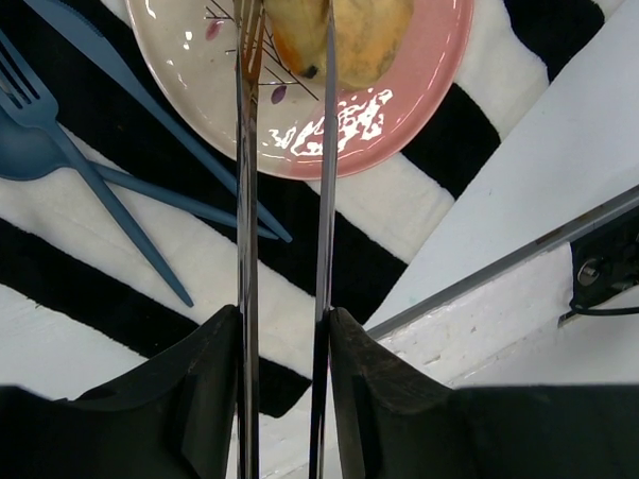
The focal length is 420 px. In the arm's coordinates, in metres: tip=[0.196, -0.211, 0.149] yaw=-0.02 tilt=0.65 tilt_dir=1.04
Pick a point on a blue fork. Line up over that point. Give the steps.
Blue fork: pixel (27, 100)
Where the gripper would land: (224, 226)
Gap right in the image ≈ -0.094 m
Gap up in the image ≈ 0.074 m
Image right, in the arm's axes = (cos(yaw), sin(yaw)) = (cos(-0.02), sin(-0.02)) = (1.000, -0.020)
Image up, in the arm's axes = (-sin(yaw), cos(yaw)) = (0.020, 1.000)
Move = gap right × image right + gap up × image up = -0.094 × (1.000, -0.020) + 0.074 × (0.020, 1.000) = (-0.093, 0.076) m
New position = tip + move = (0.196, -0.211) + (-0.093, 0.076) = (0.103, -0.135) m
Distance to move = √((-0.093)² + 0.076²) = 0.120 m
Already lined up (within 0.02 m)? 0.120 ≥ 0.02, so no
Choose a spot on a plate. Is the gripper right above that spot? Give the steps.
Plate: pixel (185, 36)
Where the gripper would land: (224, 226)
Gap right in the image ≈ -0.015 m
Gap up in the image ≈ 0.106 m
Image right, in the arm's axes = (cos(yaw), sin(yaw)) = (cos(-0.02), sin(-0.02)) = (1.000, -0.020)
Image up, in the arm's axes = (-sin(yaw), cos(yaw)) = (0.020, 1.000)
Move = gap right × image right + gap up × image up = -0.015 × (1.000, -0.020) + 0.106 × (0.020, 1.000) = (-0.013, 0.106) m
New position = tip + move = (0.196, -0.211) + (-0.013, 0.106) = (0.183, -0.105) m
Distance to move = √((-0.013)² + 0.106²) = 0.107 m
Lined up (within 0.02 m)? 0.107 ≥ 0.02, so no
